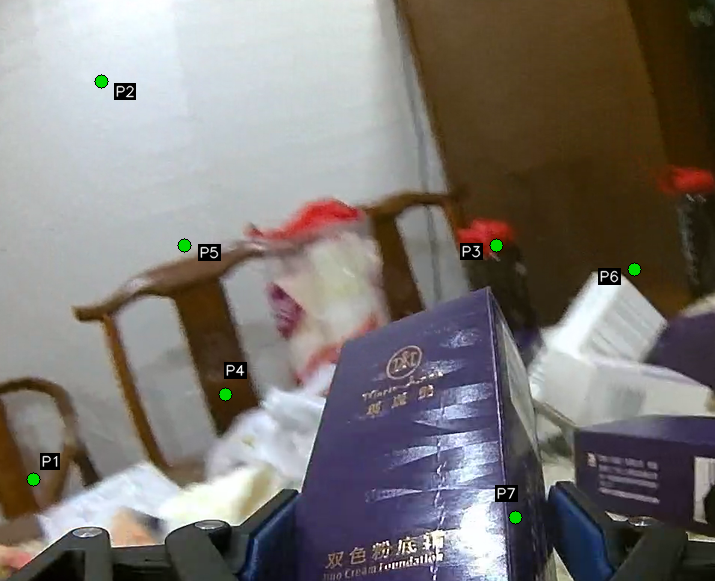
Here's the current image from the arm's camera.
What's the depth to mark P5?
135.0 cm
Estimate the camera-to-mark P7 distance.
10.0 cm
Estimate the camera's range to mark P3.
57.3 cm
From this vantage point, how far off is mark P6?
98.1 cm
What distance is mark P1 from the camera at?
123.8 cm
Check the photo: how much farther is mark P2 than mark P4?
21.3 cm
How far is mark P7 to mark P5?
134.2 cm
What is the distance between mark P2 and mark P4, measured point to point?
86.9 cm
